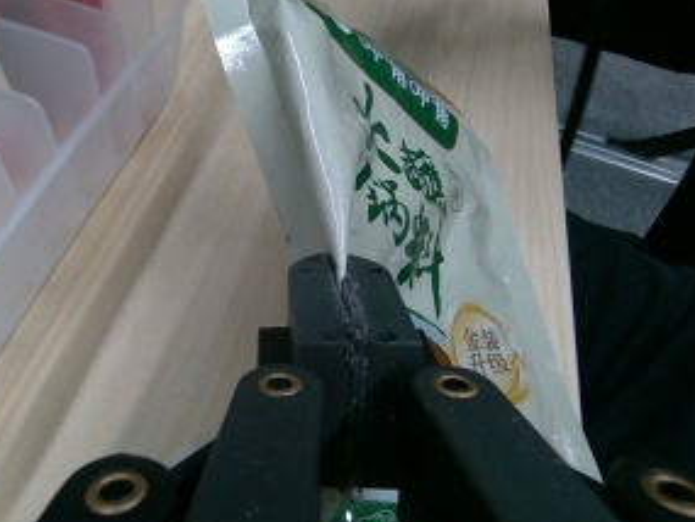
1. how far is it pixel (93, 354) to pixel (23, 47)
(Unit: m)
They're about 0.111m apart.
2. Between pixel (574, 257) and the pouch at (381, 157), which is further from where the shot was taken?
Pixel (574, 257), by depth.
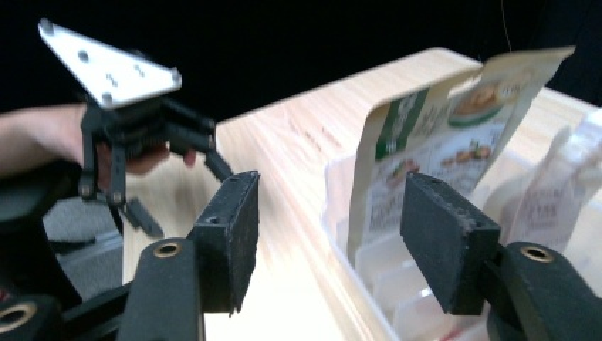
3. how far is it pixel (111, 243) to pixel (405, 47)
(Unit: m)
They're about 1.349m apart.
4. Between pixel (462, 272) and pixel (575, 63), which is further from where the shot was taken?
Pixel (575, 63), by depth.
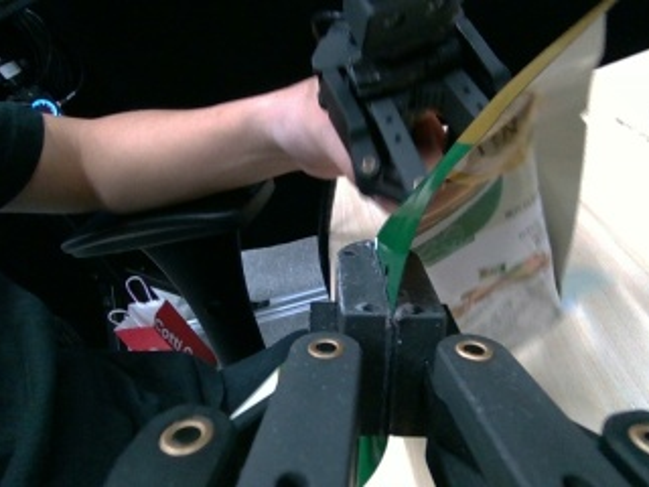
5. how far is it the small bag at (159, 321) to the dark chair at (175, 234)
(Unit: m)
They're about 0.850m apart.
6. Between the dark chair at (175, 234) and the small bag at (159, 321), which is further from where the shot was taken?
The small bag, by depth.
